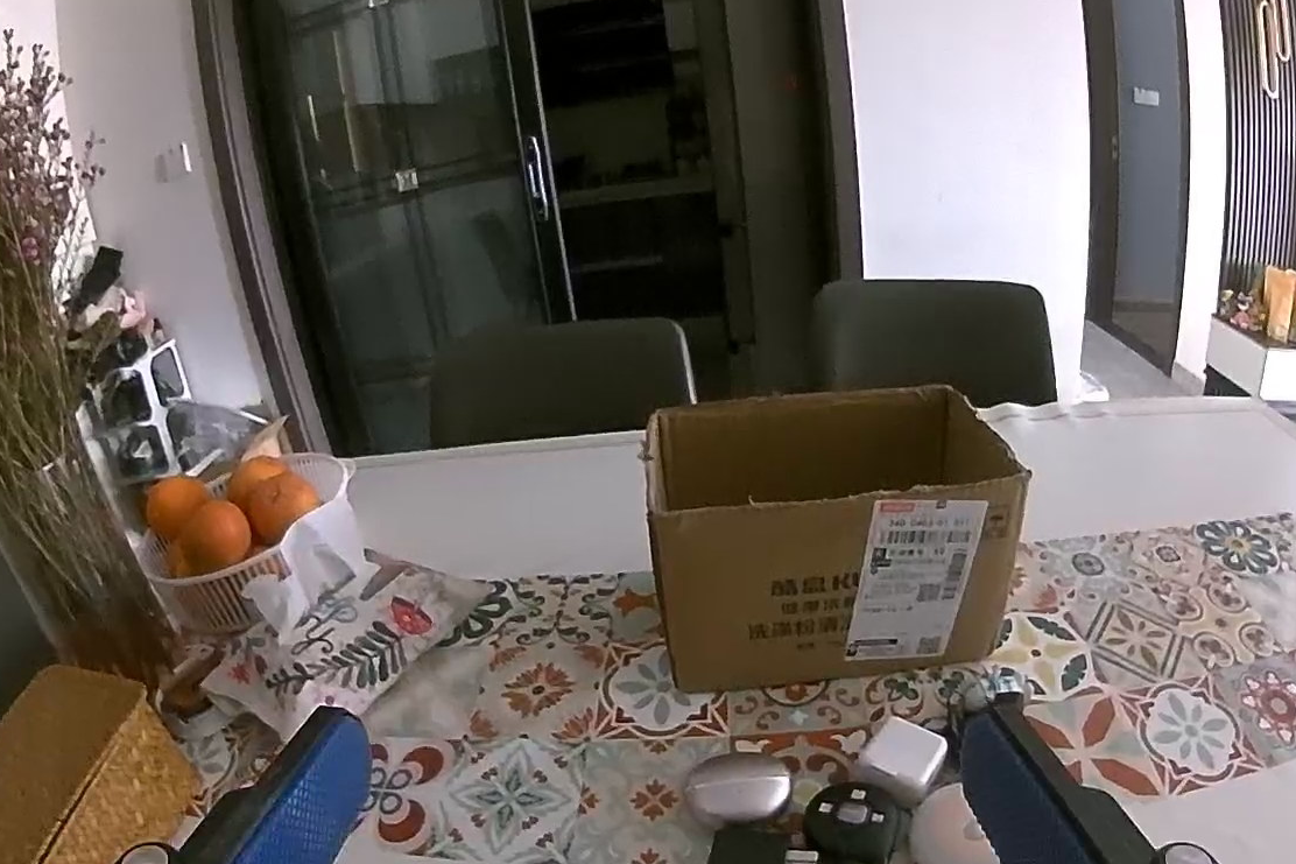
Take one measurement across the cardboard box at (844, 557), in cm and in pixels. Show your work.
Actual size: about 21.0 cm
Edge pixels: (827, 392), (856, 674)
Size in the image = sqrt((856 - 827)^2 + (674 - 392)^2) = 283 px
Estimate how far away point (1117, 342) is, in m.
3.114
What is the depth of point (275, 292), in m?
1.690
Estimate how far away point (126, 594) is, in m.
0.498
